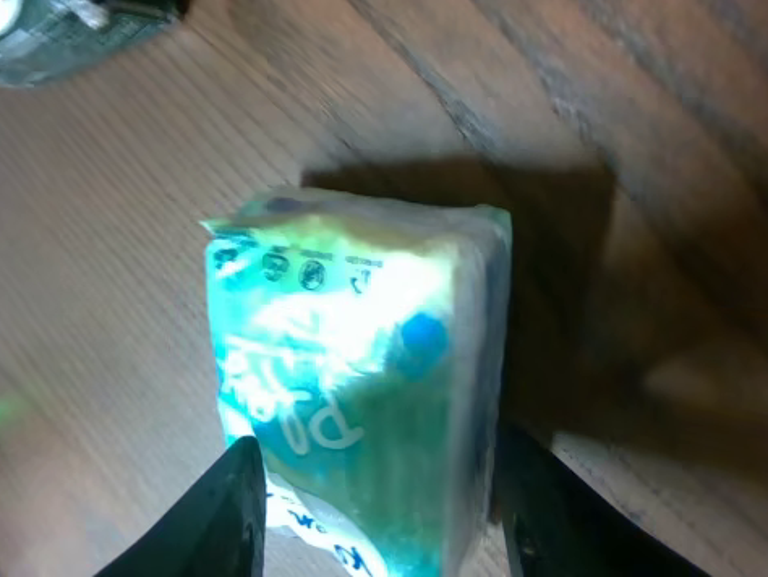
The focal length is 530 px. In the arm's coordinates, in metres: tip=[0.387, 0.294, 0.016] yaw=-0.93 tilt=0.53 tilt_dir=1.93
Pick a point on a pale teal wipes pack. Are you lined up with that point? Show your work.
Pale teal wipes pack: at (358, 282)
Spot straight below the gripper: (365, 475)
Error right in the picture: about 0.005 m
Error up in the picture: about 0.040 m
Picture right, in the arm's axes = (cos(yaw), sin(yaw)) = (cos(-0.93), sin(-0.93)) = (0.598, -0.802)
Picture up, in the arm's axes = (-sin(yaw), cos(yaw)) = (0.802, 0.598)
Move = error right * picture right + error up * picture up = 0.005 * (0.598, -0.802) + 0.040 * (0.802, 0.598) = (0.035, 0.020) m
Target = tip + move = (0.387, 0.294) + (0.035, 0.020) = (0.422, 0.314) m
Length of the move = sqrt(0.035^2 + 0.020^2) = 0.040 m
Lined up (within 0.02 m)? 0.040 >= 0.02, so no
